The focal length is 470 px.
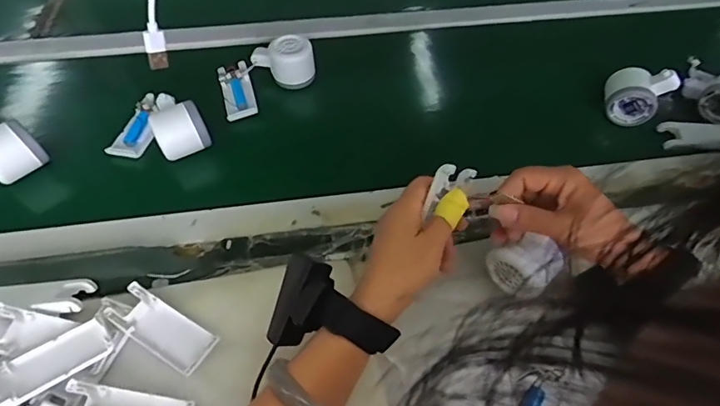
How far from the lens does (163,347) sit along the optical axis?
428 millimetres

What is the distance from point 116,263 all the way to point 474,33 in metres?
0.565

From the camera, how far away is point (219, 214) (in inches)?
20.66

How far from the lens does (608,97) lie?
0.583m

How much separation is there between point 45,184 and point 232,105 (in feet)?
0.777

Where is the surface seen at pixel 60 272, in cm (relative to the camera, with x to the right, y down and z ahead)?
(-29.6, 6.8, 48.4)

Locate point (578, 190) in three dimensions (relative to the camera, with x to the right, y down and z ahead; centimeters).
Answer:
(17.8, -1.0, 37.3)

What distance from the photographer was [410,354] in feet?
1.389

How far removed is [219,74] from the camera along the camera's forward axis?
65.4cm

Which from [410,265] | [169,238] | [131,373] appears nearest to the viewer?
[410,265]

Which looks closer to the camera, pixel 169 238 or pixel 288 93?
pixel 169 238

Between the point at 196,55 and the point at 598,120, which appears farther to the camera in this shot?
the point at 196,55

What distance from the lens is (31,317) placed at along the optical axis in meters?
0.434

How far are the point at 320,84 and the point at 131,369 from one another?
41.7 cm

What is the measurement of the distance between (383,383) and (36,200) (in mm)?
466

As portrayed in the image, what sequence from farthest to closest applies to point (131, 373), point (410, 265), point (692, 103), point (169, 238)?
point (692, 103) > point (169, 238) > point (131, 373) > point (410, 265)

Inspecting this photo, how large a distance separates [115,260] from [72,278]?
0.039 m

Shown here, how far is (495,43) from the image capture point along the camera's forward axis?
26.87 inches

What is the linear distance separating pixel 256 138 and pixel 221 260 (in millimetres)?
199

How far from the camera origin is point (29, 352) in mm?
416

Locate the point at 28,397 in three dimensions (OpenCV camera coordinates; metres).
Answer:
(-0.261, 0.153, 0.391)

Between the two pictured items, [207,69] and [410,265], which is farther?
[207,69]

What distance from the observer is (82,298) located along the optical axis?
0.461 meters
